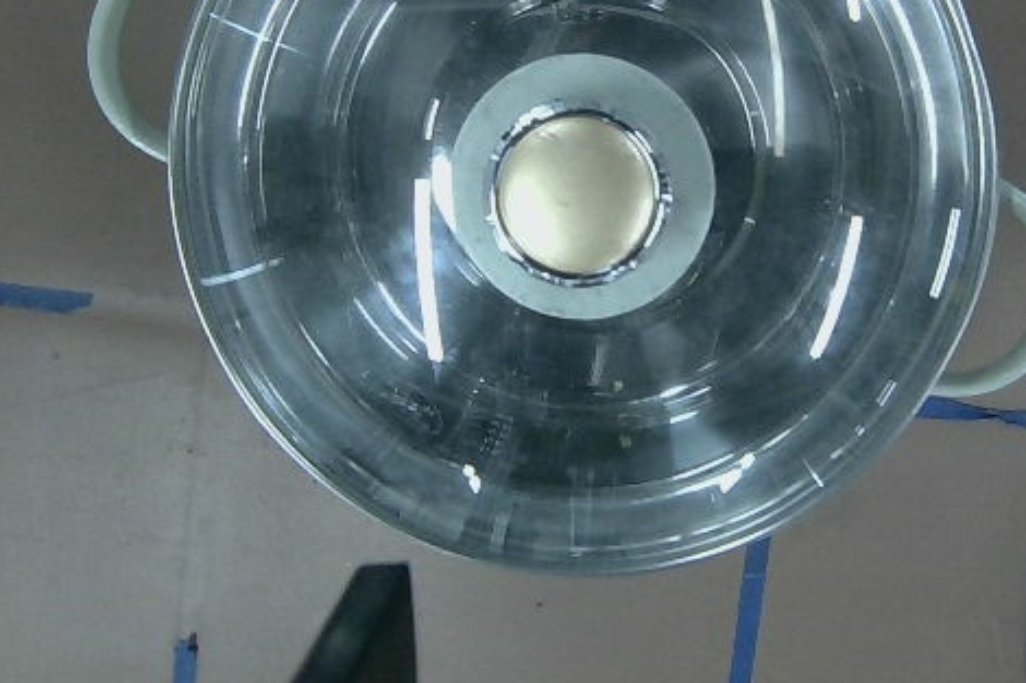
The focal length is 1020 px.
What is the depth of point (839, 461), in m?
0.31
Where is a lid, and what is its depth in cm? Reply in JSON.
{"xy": [583, 136], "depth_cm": 23.7}
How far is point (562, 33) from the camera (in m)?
0.38
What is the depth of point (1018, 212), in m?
0.32
